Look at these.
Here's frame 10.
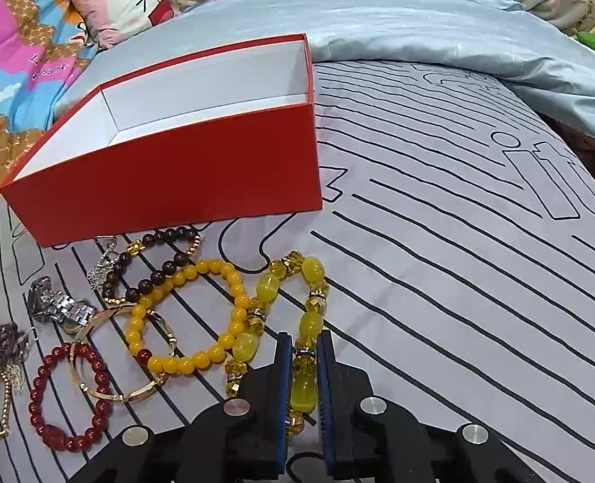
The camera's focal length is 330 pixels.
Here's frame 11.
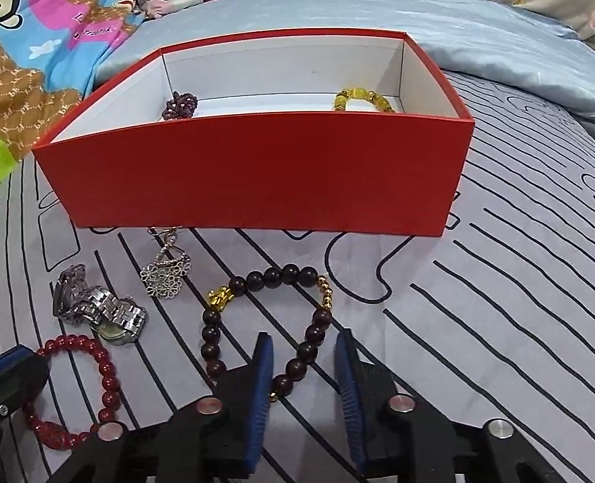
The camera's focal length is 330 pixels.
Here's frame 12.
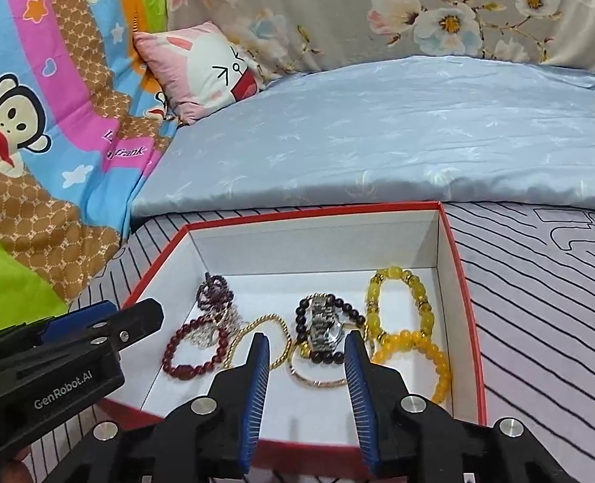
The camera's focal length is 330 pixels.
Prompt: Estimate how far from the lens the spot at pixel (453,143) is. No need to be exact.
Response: Around 39 cm.

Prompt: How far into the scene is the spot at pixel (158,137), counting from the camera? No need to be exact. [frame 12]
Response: Around 66 cm.

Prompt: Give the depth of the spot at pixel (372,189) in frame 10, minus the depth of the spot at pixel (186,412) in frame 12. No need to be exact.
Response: 12 cm.

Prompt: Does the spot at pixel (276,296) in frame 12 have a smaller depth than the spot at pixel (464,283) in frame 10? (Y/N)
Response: N.

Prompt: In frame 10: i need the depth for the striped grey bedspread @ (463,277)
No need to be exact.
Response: Around 14 cm.

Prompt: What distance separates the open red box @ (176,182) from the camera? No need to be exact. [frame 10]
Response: Around 17 cm.

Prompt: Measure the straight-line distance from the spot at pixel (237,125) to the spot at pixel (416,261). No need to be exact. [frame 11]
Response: Around 10 cm.

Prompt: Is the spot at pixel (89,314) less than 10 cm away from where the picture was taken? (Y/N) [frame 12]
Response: N.

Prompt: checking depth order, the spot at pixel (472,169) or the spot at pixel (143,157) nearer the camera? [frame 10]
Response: The spot at pixel (143,157).

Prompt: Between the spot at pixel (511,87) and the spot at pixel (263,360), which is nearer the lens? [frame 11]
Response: The spot at pixel (263,360).

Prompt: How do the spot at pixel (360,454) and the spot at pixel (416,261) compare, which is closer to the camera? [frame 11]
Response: The spot at pixel (360,454).

